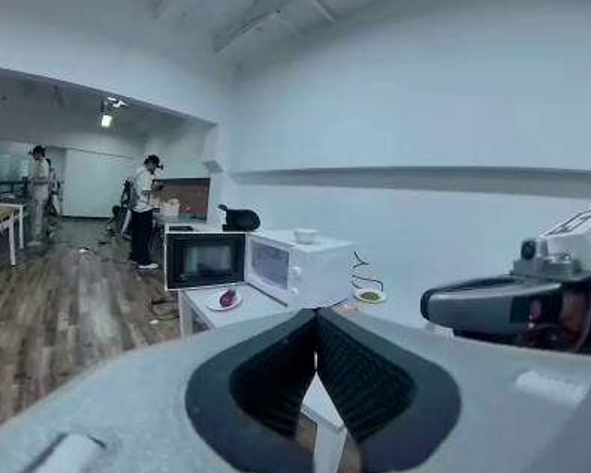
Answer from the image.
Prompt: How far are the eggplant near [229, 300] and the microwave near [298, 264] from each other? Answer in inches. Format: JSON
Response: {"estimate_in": 12.5}

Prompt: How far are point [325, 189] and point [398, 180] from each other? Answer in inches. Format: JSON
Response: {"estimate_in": 27.4}

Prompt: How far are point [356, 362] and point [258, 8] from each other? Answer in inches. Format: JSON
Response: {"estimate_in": 120.8}

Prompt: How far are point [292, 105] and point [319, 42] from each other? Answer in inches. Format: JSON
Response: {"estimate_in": 29.2}

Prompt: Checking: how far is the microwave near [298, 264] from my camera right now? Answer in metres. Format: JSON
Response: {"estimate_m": 0.795}

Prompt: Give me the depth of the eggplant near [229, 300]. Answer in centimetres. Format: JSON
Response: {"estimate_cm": 87.7}

